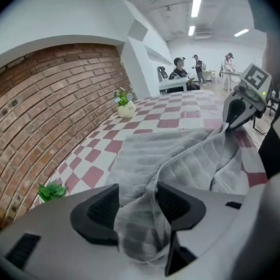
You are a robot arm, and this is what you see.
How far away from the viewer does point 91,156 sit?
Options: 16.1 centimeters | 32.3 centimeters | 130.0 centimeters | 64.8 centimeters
32.3 centimeters
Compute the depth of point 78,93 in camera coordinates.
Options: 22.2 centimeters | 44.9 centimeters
44.9 centimeters
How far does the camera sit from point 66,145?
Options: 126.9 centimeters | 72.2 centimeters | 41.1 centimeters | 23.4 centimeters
41.1 centimeters
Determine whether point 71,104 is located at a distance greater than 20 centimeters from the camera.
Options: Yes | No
Yes
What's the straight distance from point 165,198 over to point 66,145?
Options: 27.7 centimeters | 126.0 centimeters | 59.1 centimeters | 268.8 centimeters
59.1 centimeters
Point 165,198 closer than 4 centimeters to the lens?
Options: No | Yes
No
